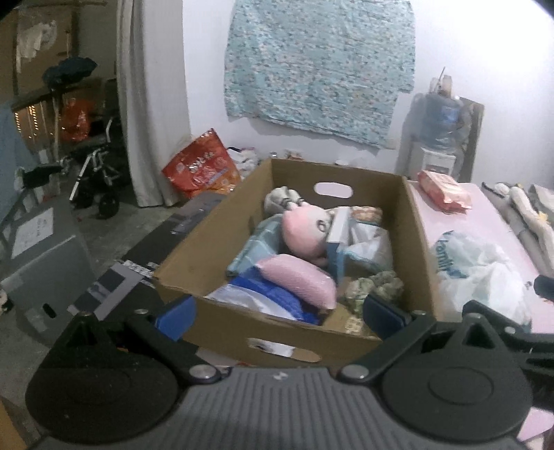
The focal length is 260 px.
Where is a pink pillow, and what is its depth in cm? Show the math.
Pixel: (291, 272)
Edges: (266, 258), (335, 297)
Apparent size = √((335 − 266)² + (297 − 258)²) = 79 px
True size ≈ 10.2 cm
Distance = focal length × true size ÷ apparent size = 260 × 10.2 ÷ 79 = 33.6 cm
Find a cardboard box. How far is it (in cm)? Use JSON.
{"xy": [195, 268], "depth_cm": 31.5}
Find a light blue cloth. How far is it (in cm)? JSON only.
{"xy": [320, 66], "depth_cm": 149.6}
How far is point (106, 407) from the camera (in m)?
0.039
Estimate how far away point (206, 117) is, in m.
1.505
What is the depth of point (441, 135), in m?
1.407
